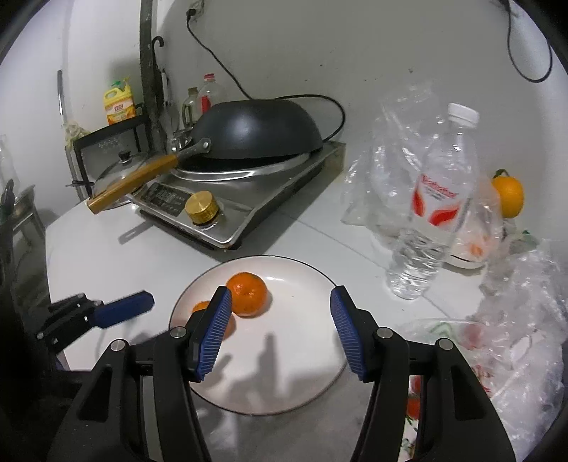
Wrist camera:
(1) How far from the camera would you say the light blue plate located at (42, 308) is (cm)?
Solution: light blue plate not visible
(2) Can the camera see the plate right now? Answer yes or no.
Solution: yes
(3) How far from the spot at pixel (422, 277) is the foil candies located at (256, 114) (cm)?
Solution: not visible
